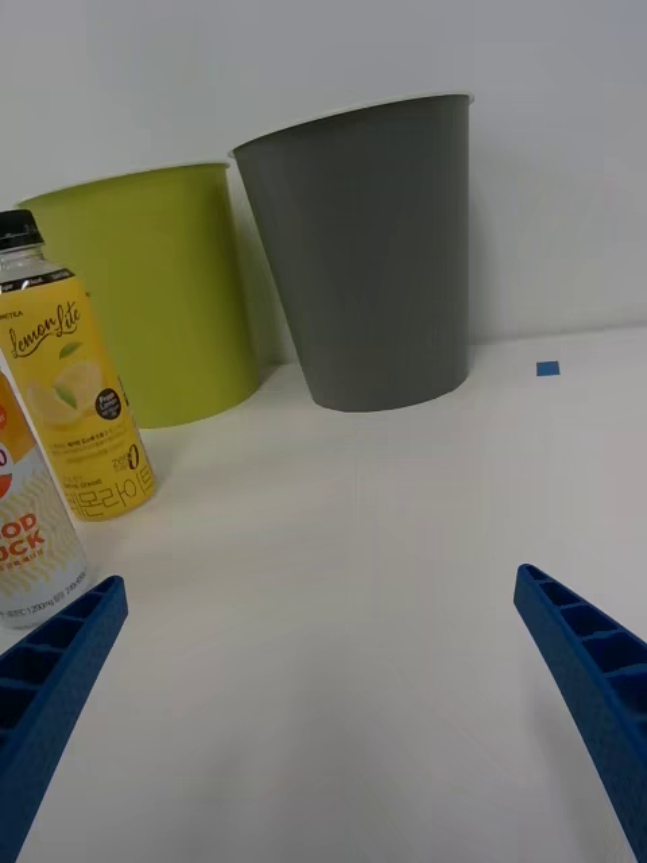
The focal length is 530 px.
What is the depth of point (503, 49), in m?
0.469
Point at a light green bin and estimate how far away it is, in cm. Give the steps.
Location: (162, 277)
Edges: (122, 177), (163, 426)
Apparent size = √((163 - 122)² + (426 - 177)²) = 252 px
True size ≈ 22.7 cm
Depth = focal length × true size / apparent size = 530 × 22.7 / 252 = 47.7 cm
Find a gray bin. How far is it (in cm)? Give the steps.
Location: (364, 244)
Edges: (349, 113), (432, 397)
Apparent size = √((432 - 349)² + (397 - 113)²) = 296 px
True size ≈ 22.9 cm
Depth = focal length × true size / apparent size = 530 × 22.9 / 296 = 41.0 cm
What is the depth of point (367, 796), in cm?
16.9
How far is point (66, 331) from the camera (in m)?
0.329
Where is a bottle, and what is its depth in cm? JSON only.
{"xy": [50, 337], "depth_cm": 32.5}
